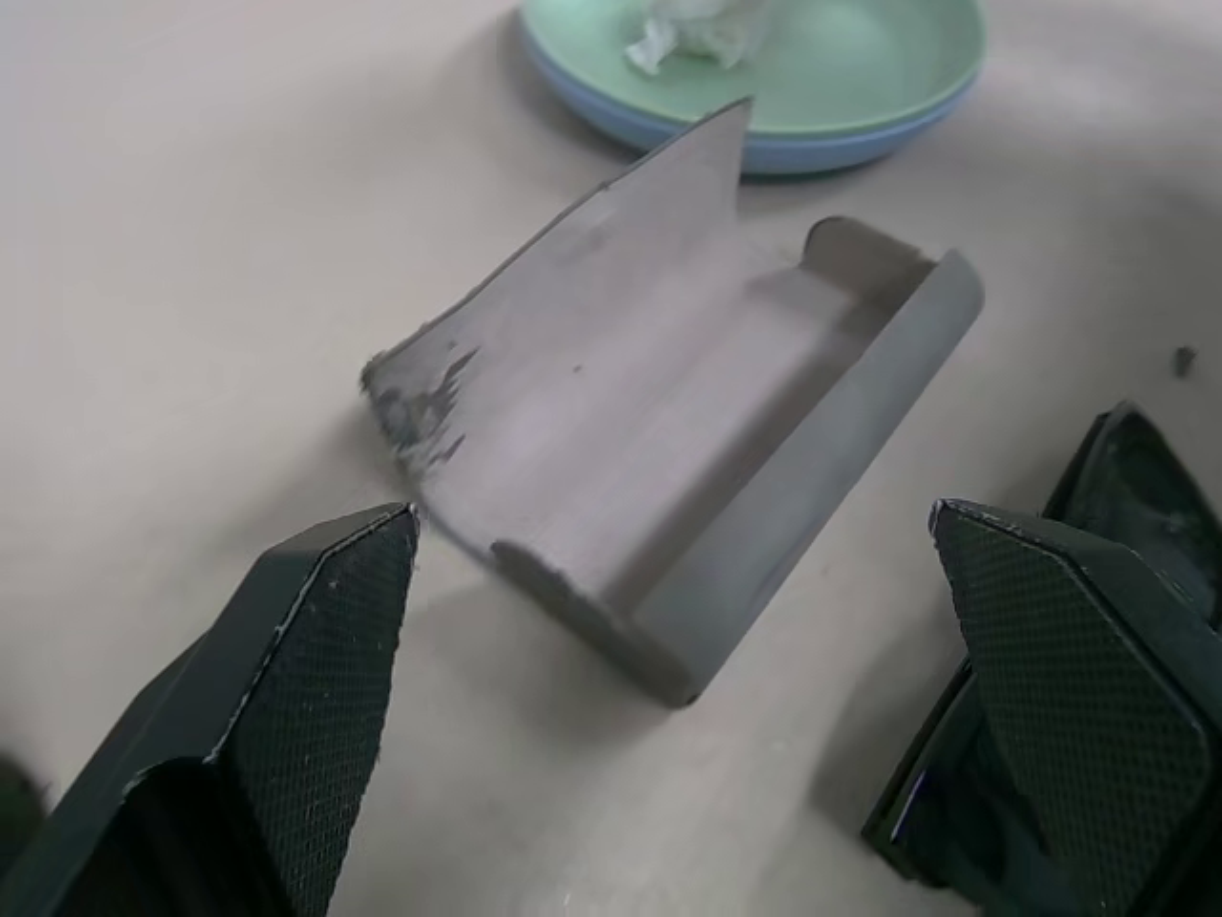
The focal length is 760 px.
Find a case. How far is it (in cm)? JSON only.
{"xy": [707, 461], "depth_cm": 21.0}
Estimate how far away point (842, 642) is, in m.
0.184
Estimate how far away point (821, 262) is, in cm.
25.0
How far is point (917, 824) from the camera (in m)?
0.142
